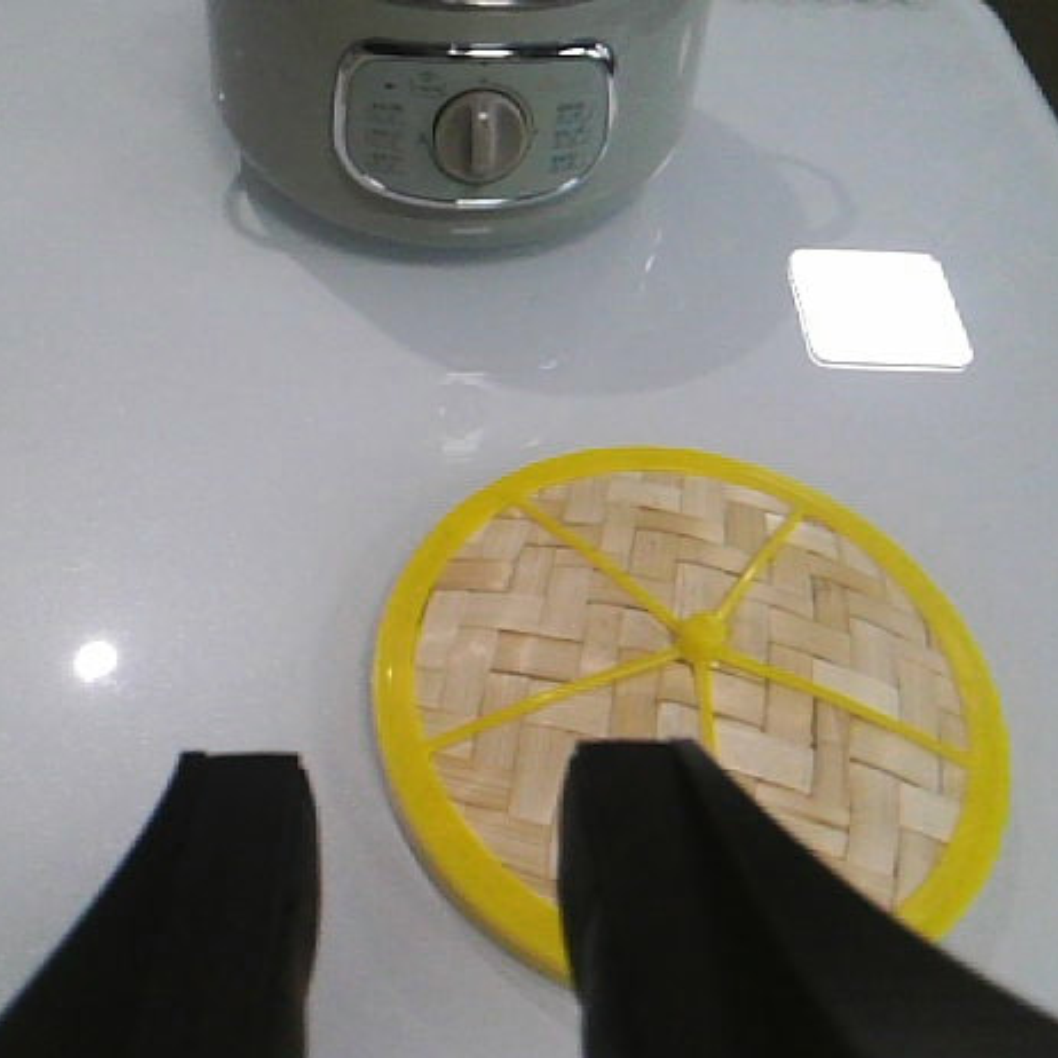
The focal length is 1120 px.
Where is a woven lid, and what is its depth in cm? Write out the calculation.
Location: (695, 688)
Opposite edges: (377, 739), (987, 667)
Span in pixels = sqrt((987 - 377)^2 + (739 - 667)^2) = 614 px
Physical span: about 22.1 cm
Distance from the camera = focal length * physical span / span in pixels = 1120 * 22.1 / 614 = 40.3 cm
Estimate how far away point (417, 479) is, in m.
0.475
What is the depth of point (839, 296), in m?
0.554
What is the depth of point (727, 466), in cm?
46.1
